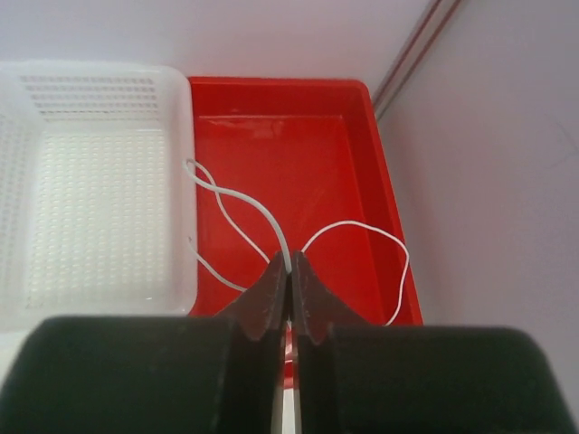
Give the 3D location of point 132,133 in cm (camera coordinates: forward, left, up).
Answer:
(55.3, 24.9, 13.9)

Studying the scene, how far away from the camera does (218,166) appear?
1.845ft

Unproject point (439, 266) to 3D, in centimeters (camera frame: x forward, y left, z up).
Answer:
(52.0, -22.0, -6.6)

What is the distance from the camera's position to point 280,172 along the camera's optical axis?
577mm

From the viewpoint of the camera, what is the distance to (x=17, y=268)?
0.453 meters

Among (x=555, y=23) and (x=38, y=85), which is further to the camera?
(x=38, y=85)

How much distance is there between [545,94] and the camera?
343 millimetres

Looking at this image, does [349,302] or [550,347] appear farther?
[349,302]

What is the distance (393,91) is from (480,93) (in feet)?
0.632

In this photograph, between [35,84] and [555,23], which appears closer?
[555,23]

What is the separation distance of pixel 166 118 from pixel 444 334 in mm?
575

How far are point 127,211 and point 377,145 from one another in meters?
0.389

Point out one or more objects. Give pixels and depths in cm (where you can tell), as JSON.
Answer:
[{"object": "white cable", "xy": [256, 203]}, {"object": "red bin", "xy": [272, 100], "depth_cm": 58.0}]

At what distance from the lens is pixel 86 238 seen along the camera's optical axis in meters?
0.487

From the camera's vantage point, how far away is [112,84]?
490 mm

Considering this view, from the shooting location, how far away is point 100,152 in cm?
53.3

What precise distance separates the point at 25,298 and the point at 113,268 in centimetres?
10.8

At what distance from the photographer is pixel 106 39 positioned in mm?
443
